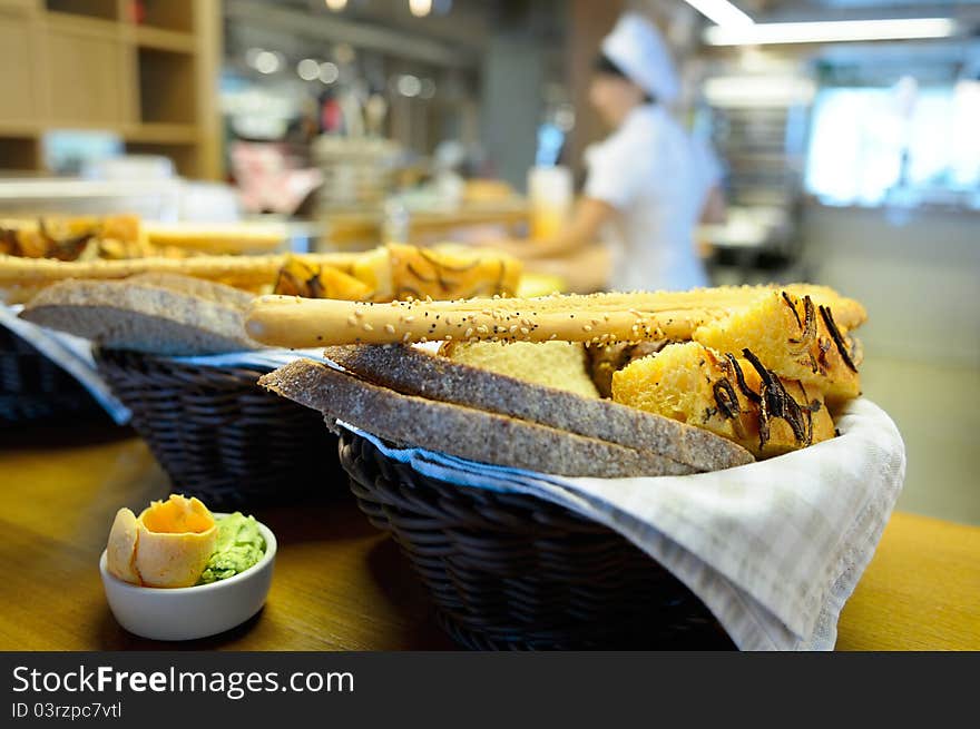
please estimate depth for the dark wicker basket located at (523, 565)
I need it in centimeters. Return JSON.
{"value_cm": 43.1}

What's the depth of the small white ceramic bowl located at (190, 601) in this frame in centimeters? Return JSON.
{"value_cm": 45.5}

The yellow sweet bread located at (726, 397): less than 20 cm from camera? Return JSON.
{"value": false}

Between the point at (801, 354) and the white cloth napkin located at (741, 523), which is further from where the shot was taken? Return JSON.
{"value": "point at (801, 354)"}

Depth reading at the breadstick with sesame seeds located at (503, 318) in centimeters? Return JSON.
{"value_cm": 46.2}

From the camera, how far is the point at (694, 512) in centimeters? Return JSON.
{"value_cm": 41.3}

Work out how far the point at (464, 530) is from the camera's viewpoint. I need it in centimeters. Return JSON.
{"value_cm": 43.1}

